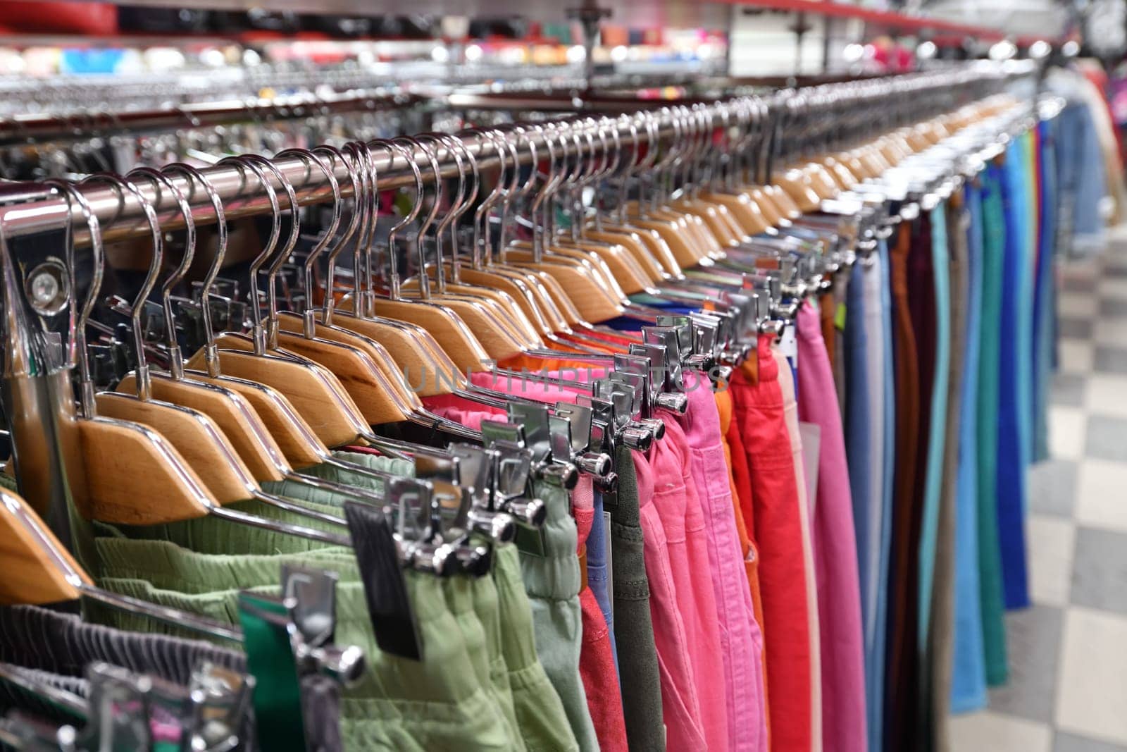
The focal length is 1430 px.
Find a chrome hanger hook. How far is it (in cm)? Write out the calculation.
Location: (177, 270)
Endpoints: (170, 178), (179, 379)
Span in pixels = √((179 - 170)² + (379 - 178)²) = 201 px
True span ≈ 10.0 cm
Distance from the camera = focal length · true span / span in pixels = 1430 · 10.0 / 201 = 71.1 cm
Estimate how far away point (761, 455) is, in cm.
93.0
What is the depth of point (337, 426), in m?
0.740
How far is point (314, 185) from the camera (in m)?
0.759
